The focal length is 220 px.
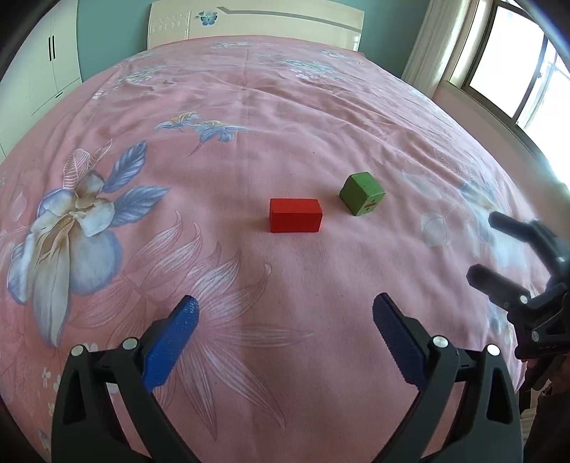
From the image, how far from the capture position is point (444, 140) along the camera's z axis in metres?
0.39

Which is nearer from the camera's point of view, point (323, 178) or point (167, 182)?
point (167, 182)

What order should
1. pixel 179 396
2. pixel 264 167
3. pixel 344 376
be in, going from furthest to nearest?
pixel 264 167 > pixel 344 376 > pixel 179 396

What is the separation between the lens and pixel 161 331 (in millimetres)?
73

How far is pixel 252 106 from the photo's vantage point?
296 millimetres

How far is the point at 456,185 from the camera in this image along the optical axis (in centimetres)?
27.3

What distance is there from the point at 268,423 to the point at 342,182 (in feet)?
0.74

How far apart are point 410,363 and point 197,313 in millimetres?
108

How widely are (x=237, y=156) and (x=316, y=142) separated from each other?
0.10m

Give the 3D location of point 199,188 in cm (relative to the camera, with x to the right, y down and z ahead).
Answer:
(-8.2, -4.5, 18.7)

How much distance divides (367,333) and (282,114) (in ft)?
0.99

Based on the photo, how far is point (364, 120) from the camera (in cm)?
33.5

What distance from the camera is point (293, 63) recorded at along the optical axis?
0.58m

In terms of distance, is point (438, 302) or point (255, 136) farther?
point (255, 136)

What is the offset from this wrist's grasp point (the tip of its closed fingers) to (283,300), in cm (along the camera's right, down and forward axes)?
(-0.2, 0.7, 0.9)

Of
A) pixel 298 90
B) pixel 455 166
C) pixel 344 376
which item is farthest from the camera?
pixel 298 90

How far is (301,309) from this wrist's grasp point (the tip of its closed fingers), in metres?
0.02

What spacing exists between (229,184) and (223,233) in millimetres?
55

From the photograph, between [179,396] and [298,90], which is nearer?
[179,396]

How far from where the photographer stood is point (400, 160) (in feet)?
0.90

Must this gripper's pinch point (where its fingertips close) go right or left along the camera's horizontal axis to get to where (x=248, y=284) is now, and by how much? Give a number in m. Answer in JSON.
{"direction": "left", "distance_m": 0.026}

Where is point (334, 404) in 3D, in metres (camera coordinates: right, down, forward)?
(0.028, 0.101, 0.101)

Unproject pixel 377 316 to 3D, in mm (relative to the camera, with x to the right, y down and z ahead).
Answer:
(49, 43, 106)

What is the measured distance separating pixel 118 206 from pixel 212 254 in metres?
0.11

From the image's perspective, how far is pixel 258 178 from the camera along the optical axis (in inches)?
8.06

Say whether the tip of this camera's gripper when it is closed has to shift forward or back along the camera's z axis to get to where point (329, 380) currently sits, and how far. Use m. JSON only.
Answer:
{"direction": "back", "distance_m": 0.020}

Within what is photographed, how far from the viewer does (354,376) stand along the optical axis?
0.11 metres
